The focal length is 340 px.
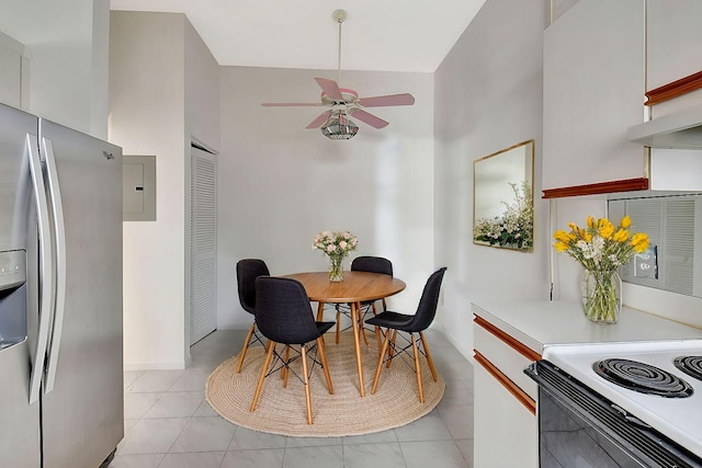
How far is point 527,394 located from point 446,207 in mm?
2875

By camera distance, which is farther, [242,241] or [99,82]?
[242,241]

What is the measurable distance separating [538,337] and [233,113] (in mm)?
4043

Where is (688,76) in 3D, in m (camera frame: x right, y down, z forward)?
(0.95, -0.45, 0.97)

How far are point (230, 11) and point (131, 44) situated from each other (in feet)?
3.02

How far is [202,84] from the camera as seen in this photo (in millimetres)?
3533

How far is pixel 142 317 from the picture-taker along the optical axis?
9.95 ft

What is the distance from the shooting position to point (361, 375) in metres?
2.51

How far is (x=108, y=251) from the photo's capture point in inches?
67.3

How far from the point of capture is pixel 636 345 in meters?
1.14

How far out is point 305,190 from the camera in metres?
4.24

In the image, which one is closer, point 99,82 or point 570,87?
point 570,87

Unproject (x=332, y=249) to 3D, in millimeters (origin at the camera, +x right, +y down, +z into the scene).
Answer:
(-158, 134, 2986)

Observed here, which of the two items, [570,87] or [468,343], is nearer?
[570,87]

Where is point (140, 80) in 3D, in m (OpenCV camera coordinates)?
(-1.84, -1.34, 3.00)

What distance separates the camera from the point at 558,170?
1548 mm

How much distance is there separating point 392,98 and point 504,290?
1703mm

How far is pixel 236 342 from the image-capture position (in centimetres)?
374

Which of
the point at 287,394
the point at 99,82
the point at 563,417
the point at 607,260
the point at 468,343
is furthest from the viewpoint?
the point at 468,343

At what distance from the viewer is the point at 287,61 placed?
403 centimetres

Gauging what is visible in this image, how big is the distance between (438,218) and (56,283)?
3.68m

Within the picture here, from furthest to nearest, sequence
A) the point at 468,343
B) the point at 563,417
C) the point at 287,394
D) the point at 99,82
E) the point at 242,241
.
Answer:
the point at 242,241 > the point at 468,343 > the point at 287,394 > the point at 99,82 > the point at 563,417

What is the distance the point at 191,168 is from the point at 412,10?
8.39 feet
